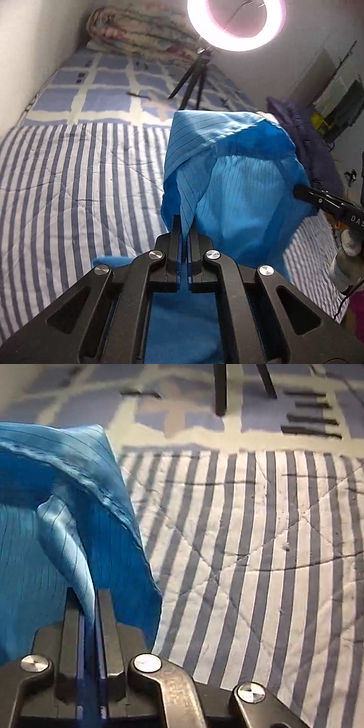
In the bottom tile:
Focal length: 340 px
ok so the surface at x=201, y=487 and the surface at x=354, y=529, which one is further away from the camera in this shot
=> surface at x=201, y=487
ok so the surface at x=354, y=454 and the surface at x=50, y=657, which one is further away from the camera in this shot
=> surface at x=354, y=454
ok so the surface at x=156, y=525 and the surface at x=269, y=381, which one is further away from the camera in this shot
=> surface at x=269, y=381
Let me know the depth of the surface at x=196, y=606. (in m) Leave out the unit.
=> 0.278
Give me the direct distance from the surface at x=50, y=657 to the surface at x=354, y=529. (in m) Leave out the unit.
=> 0.295
